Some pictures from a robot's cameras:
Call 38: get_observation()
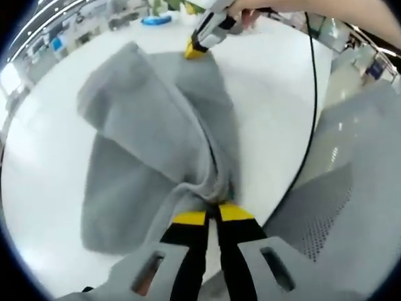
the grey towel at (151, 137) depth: 15 cm
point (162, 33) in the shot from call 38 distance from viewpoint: 39 cm
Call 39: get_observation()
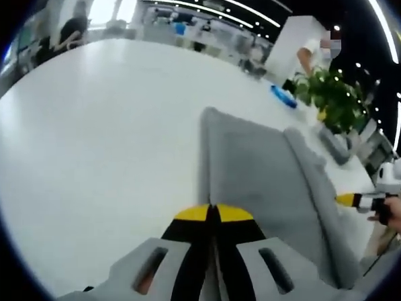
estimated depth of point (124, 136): 16 cm
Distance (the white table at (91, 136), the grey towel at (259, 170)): 23 cm
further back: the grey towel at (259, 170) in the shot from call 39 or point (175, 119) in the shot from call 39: Point (175, 119) in the shot from call 39
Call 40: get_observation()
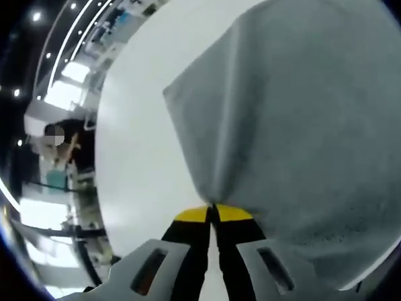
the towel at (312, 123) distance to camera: 10 cm
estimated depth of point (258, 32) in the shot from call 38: 45 cm
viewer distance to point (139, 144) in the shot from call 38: 15 cm
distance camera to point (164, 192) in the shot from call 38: 13 cm
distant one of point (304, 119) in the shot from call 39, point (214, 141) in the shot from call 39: Point (304, 119) in the shot from call 39
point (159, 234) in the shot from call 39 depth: 10 cm
